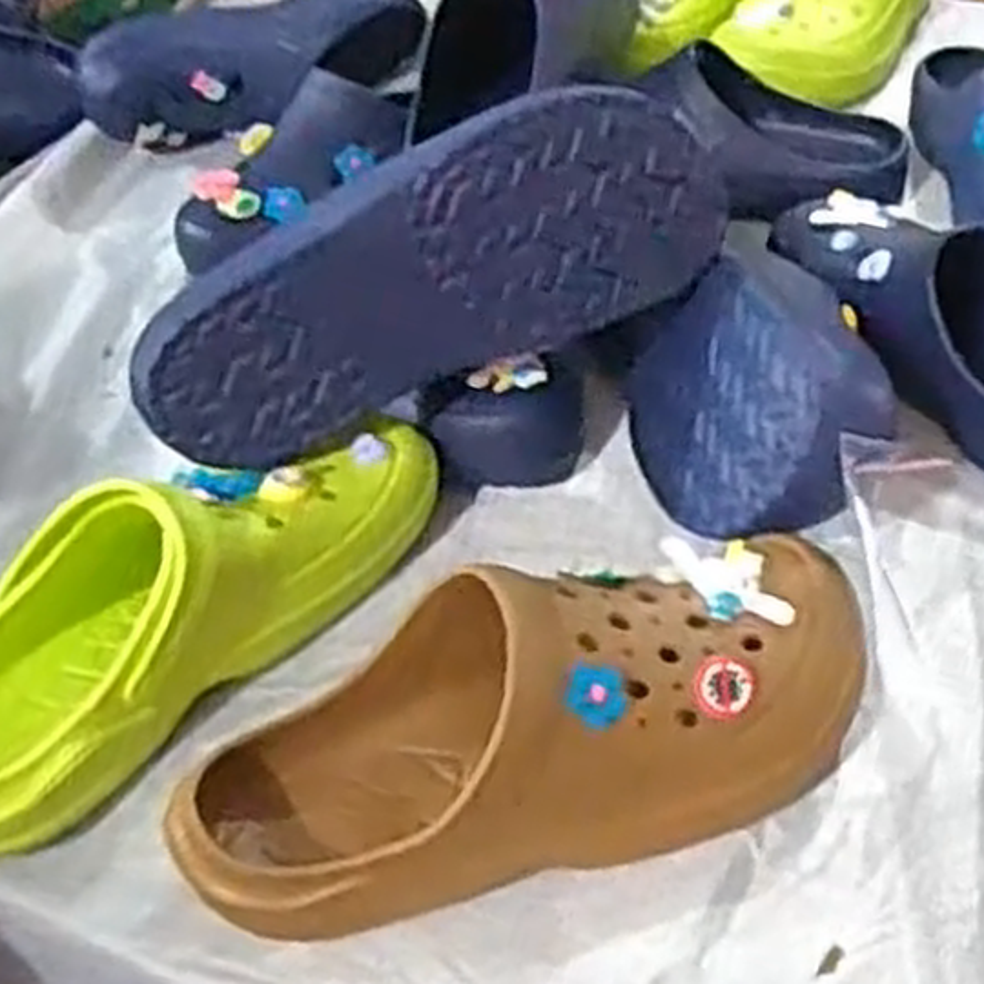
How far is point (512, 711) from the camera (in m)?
0.547
